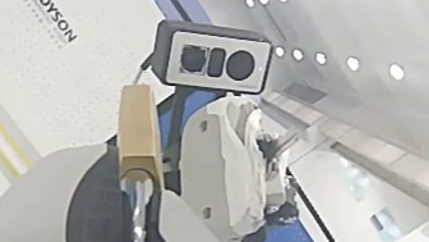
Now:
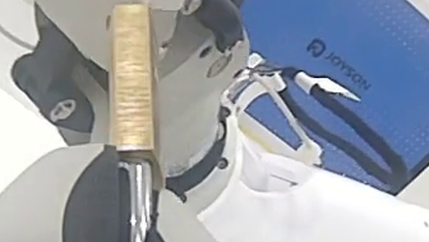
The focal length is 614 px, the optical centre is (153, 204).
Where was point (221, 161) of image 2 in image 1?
out of view
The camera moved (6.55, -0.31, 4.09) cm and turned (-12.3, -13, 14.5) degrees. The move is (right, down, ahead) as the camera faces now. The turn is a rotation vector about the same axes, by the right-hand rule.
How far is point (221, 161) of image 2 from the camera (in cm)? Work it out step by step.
In image 1: out of view, so can't triangulate
Depth by eye ≈ 29.7 cm
